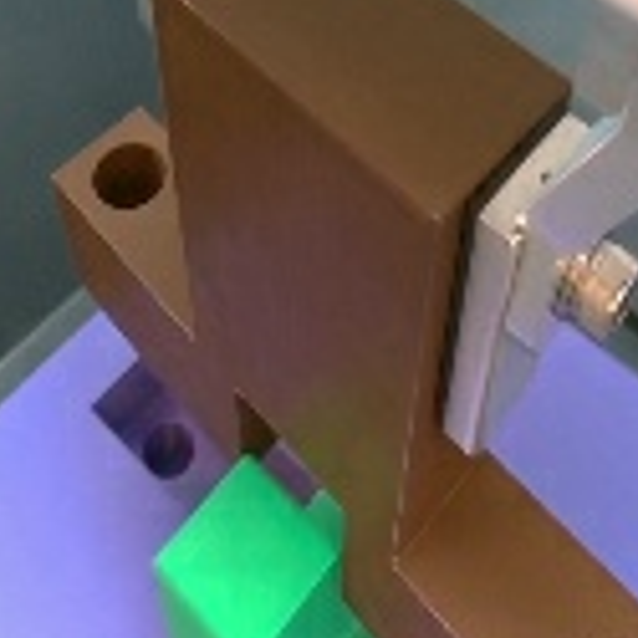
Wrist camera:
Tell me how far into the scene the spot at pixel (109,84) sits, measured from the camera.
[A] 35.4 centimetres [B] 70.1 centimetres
[A]
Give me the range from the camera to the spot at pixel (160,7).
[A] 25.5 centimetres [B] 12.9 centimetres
[B]
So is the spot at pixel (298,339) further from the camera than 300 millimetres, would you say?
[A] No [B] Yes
[A]
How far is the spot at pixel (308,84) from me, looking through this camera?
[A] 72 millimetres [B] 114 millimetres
[B]
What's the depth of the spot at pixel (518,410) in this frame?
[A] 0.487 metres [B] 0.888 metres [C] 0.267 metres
[C]
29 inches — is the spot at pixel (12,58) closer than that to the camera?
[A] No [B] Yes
[B]
